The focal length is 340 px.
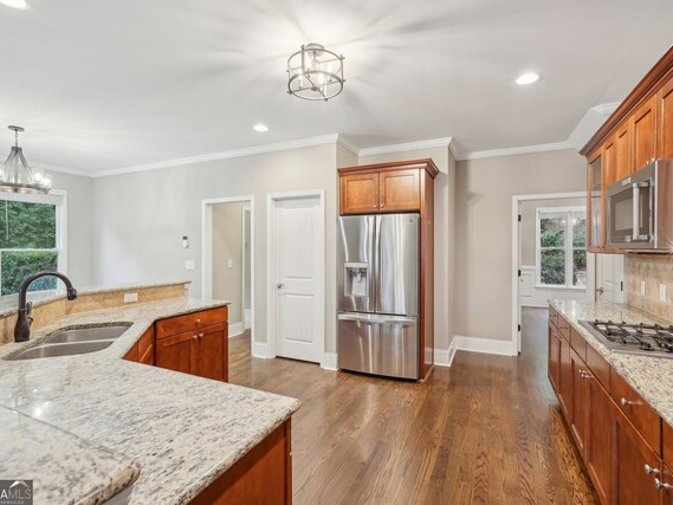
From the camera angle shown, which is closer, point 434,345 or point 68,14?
point 68,14

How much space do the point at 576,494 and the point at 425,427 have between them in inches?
39.7

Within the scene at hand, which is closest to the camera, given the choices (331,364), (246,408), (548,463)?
(246,408)

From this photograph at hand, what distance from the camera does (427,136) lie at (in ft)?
13.2

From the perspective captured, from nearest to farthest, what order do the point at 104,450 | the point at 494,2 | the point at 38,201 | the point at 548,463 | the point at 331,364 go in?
the point at 104,450
the point at 494,2
the point at 548,463
the point at 331,364
the point at 38,201

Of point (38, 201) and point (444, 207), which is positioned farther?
point (38, 201)

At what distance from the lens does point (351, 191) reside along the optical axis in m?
3.97

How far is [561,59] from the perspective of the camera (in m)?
2.44

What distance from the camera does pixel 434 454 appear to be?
2.37 m

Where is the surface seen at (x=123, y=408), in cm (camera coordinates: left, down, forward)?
(65, 48, 106)

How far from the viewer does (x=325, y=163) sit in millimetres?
4062

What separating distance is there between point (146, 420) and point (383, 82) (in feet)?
8.94

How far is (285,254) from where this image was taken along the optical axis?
4.37 meters

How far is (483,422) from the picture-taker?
279 cm

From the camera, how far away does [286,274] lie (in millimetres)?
4362

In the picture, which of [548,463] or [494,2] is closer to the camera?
[494,2]

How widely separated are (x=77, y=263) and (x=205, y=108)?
14.4 ft

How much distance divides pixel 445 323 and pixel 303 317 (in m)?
1.72

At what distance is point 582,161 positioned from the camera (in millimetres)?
4145

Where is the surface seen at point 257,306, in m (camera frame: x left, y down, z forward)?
(1.03, 0.71, 4.47)

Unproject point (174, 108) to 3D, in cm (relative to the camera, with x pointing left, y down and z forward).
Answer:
(156, -139, 332)

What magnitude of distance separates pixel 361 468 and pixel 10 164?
4506 millimetres

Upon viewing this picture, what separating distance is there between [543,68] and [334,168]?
216 centimetres
